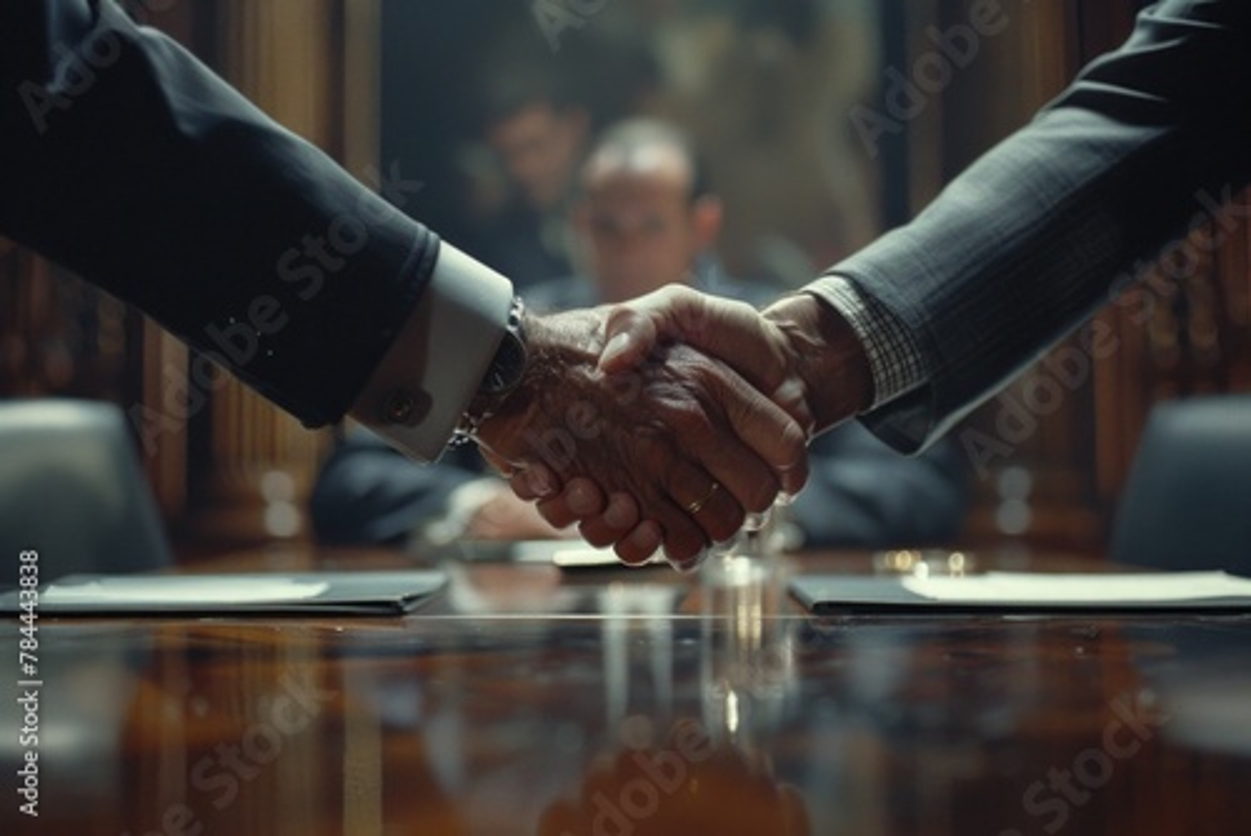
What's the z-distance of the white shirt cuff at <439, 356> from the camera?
113.2 cm
